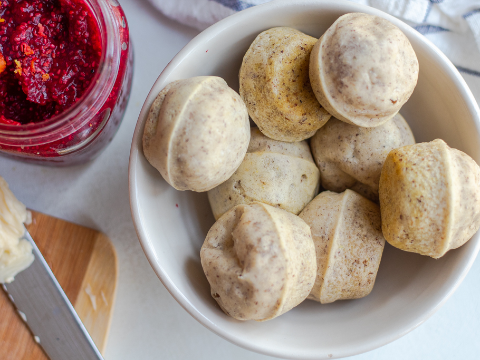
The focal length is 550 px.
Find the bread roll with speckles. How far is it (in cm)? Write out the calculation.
Position in the image: (259, 262)
Opposite edges: (258, 202), (259, 320)
Apparent span = sqrt((259 - 258)^2 + (320 - 202)^2) = 118 px
Actual span ≈ 4.4 cm
Distance from the camera = focal length * actual span / apparent span = 550 * 4.4 / 118 = 20.5 cm
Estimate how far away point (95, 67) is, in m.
0.230
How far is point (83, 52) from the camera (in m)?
0.231
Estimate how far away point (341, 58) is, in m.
0.199
